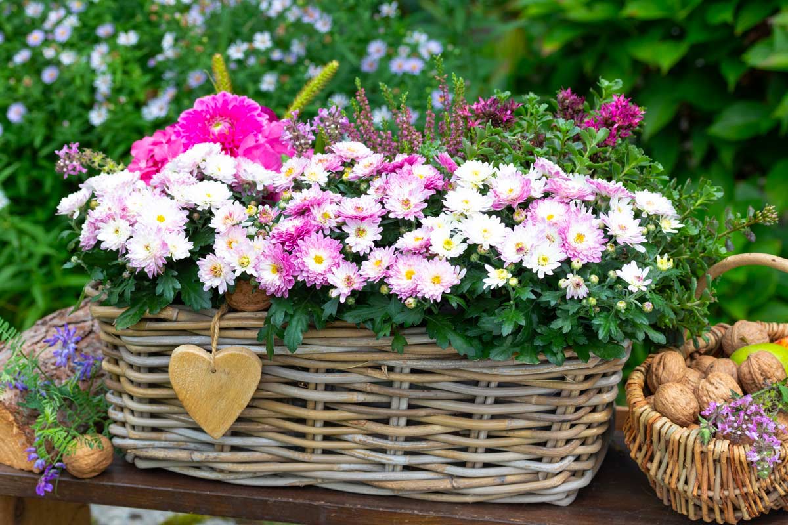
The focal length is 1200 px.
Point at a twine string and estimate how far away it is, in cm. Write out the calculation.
Pixel: (216, 332)
Edges: (211, 372), (222, 303)
Span in pixels = sqrt((222 - 211)^2 + (372 - 303)^2) = 70 px
Real span: about 5.4 cm
Depth = focal length * real span / span in pixels = 1200 * 5.4 / 70 = 92.6 cm
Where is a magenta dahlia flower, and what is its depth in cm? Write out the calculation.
Pixel: (235, 127)
Edges: (181, 113), (290, 148)
Span in pixels = sqrt((290 - 181)^2 + (148 - 113)^2) = 114 px
Real span: about 9.7 cm
Depth = focal length * real span / span in pixels = 1200 * 9.7 / 114 = 102.1 cm
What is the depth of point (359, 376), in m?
0.919
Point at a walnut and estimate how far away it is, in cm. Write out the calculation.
Pixel: (89, 457)
Edges: (65, 469), (111, 445)
Span in pixels = sqrt((111 - 65)^2 + (469 - 445)^2) = 52 px
Real span: about 4.2 cm
Depth = focal length * real span / span in pixels = 1200 * 4.2 / 52 = 96.9 cm
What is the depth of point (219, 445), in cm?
96.6
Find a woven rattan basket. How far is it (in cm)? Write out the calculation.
Pixel: (364, 415)
Edges: (108, 383), (608, 438)
Span in pixels = sqrt((608 - 108)^2 + (438 - 383)^2) = 503 px
Real span: about 39.3 cm
Depth = focal length * real span / span in pixels = 1200 * 39.3 / 503 = 93.8 cm
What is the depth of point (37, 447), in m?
0.972
